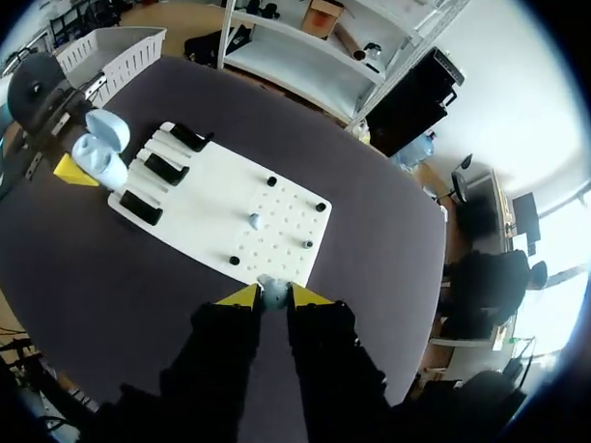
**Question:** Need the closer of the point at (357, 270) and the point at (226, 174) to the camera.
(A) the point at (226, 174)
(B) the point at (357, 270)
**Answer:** A

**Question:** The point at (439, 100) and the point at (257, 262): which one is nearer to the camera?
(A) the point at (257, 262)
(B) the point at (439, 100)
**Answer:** A

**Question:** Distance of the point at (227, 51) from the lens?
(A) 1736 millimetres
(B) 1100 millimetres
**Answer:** B

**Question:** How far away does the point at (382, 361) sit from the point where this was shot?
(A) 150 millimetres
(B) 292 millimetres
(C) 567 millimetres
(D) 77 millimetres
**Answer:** B

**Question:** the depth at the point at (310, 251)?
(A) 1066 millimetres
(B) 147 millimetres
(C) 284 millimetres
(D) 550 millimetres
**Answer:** C

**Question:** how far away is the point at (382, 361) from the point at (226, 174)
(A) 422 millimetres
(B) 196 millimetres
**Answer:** A

